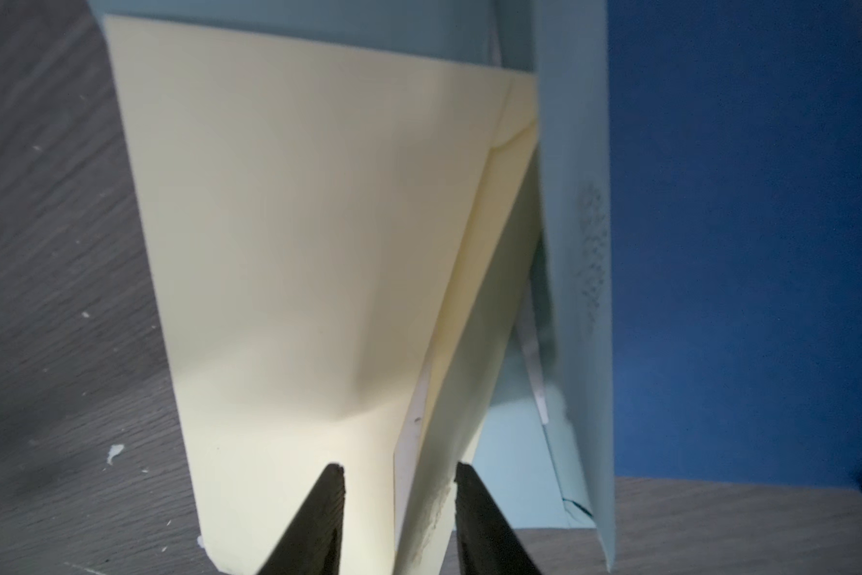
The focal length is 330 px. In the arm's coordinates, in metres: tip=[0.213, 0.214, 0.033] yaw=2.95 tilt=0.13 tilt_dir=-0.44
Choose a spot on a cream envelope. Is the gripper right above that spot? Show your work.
Cream envelope: at (311, 156)
Going straight down, the gripper lands at: (407, 479)
Error right in the image ≈ -0.026 m
Error up in the image ≈ 0.082 m
Image right, in the arm's axes = (cos(yaw), sin(yaw)) = (cos(2.95), sin(2.95)) = (-0.982, 0.190)
Image up, in the arm's axes = (-sin(yaw), cos(yaw)) = (-0.190, -0.982)
Move = error right × image right + error up × image up = -0.026 × (-0.982, 0.190) + 0.082 × (-0.190, -0.982) = (0.010, -0.085) m
Target = tip + move = (0.213, 0.214) + (0.010, -0.085) = (0.223, 0.129) m
Length of the move = √(0.010² + (-0.085)²) = 0.086 m
Lined up (within 0.02 m)? 0.086 ≥ 0.02, so no
